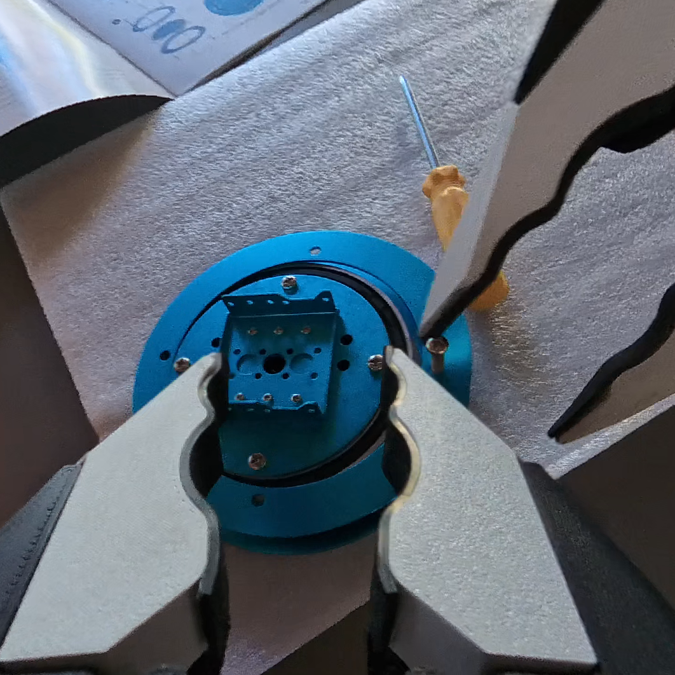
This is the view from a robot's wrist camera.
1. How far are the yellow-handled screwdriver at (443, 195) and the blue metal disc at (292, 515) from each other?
Approximately 14.6 centimeters
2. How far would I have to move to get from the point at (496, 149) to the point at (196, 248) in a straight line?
Approximately 14.6 centimeters
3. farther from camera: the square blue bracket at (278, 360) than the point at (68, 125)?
No
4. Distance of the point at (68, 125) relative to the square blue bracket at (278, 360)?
Approximately 22.3 centimeters
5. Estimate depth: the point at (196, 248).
Approximately 24.2 centimeters
